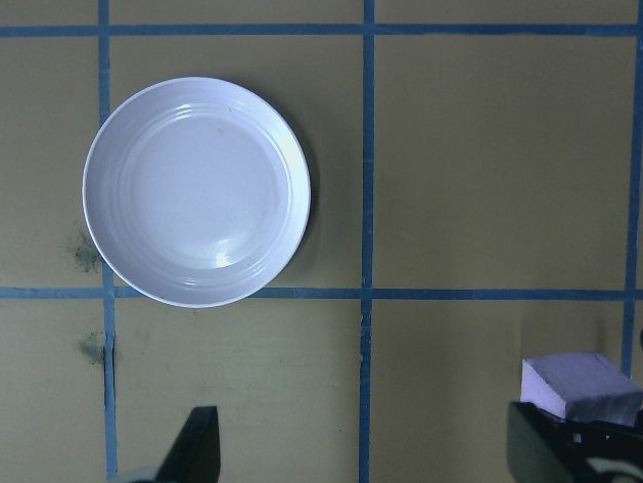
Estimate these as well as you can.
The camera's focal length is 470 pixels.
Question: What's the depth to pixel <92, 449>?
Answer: 45.3 centimetres

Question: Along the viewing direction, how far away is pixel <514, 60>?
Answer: 42.2 centimetres

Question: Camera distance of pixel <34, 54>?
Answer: 43.4 centimetres

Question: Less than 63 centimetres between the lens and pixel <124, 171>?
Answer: Yes

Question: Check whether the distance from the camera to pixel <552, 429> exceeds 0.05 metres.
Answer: Yes

